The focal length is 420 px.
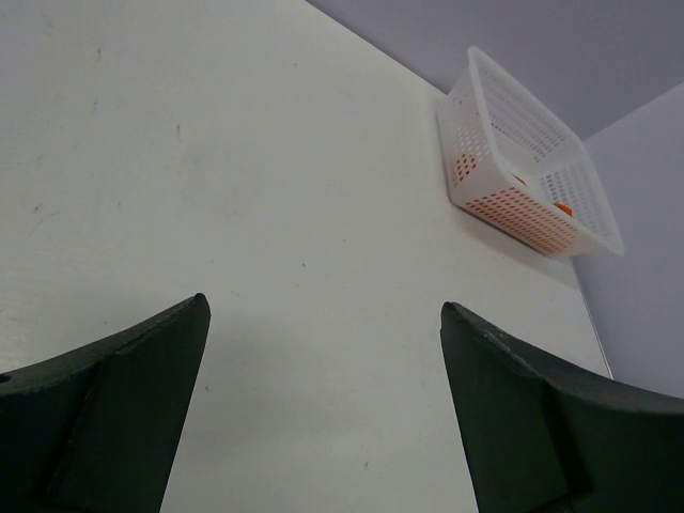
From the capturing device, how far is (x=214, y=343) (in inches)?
12.05

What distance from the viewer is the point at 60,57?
324 mm

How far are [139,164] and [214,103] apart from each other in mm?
111

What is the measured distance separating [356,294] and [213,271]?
0.144m

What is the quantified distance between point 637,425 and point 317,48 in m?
0.580

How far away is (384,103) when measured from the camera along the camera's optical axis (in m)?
0.589

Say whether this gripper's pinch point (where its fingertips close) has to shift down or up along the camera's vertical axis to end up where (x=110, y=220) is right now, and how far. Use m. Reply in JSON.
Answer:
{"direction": "up", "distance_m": 0.045}

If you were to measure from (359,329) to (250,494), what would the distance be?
16.8cm

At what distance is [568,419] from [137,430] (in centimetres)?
9.2

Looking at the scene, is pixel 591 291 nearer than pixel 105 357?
No

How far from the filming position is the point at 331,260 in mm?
410

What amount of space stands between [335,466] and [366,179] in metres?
0.308

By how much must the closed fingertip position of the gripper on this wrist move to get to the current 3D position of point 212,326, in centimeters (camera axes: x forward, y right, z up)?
(16.1, -8.9, -3.2)

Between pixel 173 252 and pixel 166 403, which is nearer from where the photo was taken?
pixel 166 403

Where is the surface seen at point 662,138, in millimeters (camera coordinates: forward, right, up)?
(777, 605, 227)

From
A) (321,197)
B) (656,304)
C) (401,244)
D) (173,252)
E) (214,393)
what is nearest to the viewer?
(214,393)

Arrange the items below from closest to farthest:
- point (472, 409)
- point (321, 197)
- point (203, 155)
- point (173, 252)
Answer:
point (472, 409)
point (173, 252)
point (203, 155)
point (321, 197)

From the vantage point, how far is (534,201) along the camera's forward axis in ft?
1.824

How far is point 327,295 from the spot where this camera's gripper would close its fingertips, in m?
0.240

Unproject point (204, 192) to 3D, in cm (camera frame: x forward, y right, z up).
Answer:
(35.2, -11.4, 5.6)

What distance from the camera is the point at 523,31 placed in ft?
2.158

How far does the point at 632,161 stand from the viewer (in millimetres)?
811

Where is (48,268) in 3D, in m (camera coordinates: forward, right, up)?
(0.261, -0.184, -0.006)

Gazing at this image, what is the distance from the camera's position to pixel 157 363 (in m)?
0.108

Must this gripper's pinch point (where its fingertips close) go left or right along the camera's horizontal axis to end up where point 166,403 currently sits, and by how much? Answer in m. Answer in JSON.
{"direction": "left", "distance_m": 0.042}

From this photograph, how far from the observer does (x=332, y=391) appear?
35.1 cm

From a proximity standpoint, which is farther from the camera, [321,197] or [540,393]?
[321,197]
